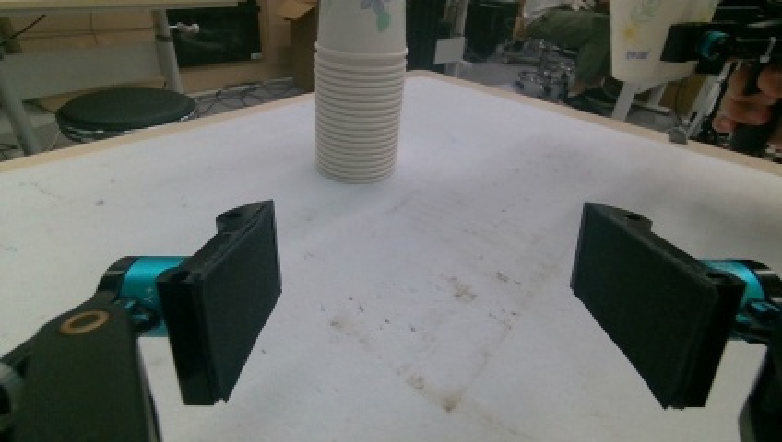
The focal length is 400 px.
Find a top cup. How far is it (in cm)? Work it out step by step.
Location: (360, 23)
Edges: (319, 26), (404, 26)
Apparent size = 404 - 319 = 85 px
Physical size: about 6.1 cm
Distance from the camera = focal length * physical size / apparent size = 400 * 6.1 / 85 = 28.7 cm
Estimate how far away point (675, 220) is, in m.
0.33
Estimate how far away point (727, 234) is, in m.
0.32
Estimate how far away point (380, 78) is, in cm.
29.6
